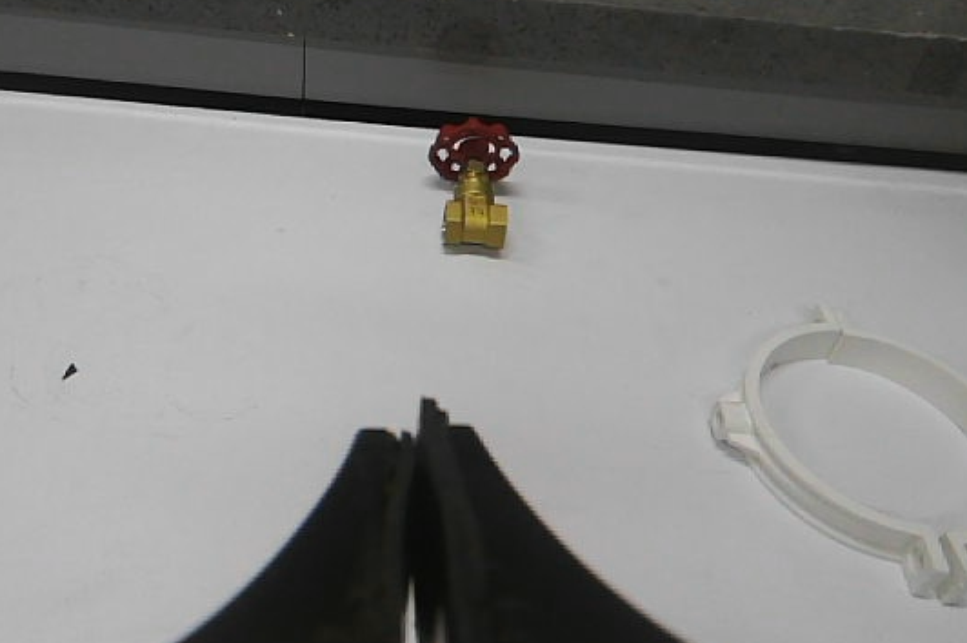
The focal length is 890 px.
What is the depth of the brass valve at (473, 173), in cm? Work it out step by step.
Real size ~ 7.0 cm
Edges: (468, 242), (477, 121)
Apparent size = sqrt((477 - 468)**2 + (242 - 121)**2) = 121 px
Distance from the camera = focal length * real size / apparent size = 890 * 7.0 / 121 = 51.5 cm
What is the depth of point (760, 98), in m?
0.565
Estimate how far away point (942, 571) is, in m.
0.349
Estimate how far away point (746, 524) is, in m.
0.378
